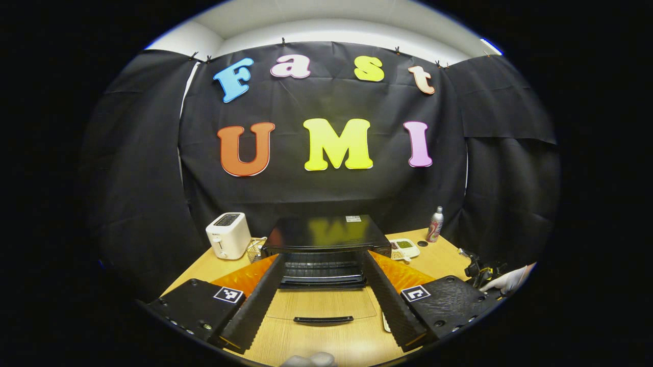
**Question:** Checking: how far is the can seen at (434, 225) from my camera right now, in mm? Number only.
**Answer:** 549

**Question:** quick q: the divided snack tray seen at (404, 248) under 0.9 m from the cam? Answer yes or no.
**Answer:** Yes.

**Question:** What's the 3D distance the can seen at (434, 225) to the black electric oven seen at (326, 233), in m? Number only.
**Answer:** 0.471

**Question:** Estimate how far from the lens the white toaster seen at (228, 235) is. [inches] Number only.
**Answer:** 18.2

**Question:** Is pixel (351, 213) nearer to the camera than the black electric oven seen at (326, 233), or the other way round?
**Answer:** black electric oven seen at (326, 233)

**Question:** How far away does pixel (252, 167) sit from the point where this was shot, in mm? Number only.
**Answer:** 693

